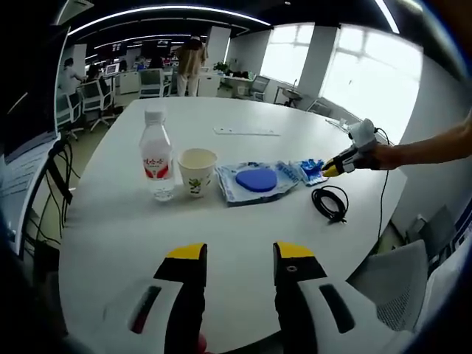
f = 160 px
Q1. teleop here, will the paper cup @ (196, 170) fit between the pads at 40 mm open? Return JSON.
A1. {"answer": false}

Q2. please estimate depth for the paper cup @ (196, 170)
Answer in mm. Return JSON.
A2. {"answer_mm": 254}

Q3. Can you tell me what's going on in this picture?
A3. A gripper with yellow-tipped jaws faces a white table holding a few small items in a bright office, while an arm reaches in from the right and people are in the background.

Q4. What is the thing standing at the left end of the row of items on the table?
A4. It is a clear plastic bottle with a white cap.

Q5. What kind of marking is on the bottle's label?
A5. White writing on red

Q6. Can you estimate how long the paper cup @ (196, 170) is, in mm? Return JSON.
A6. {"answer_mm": 92}

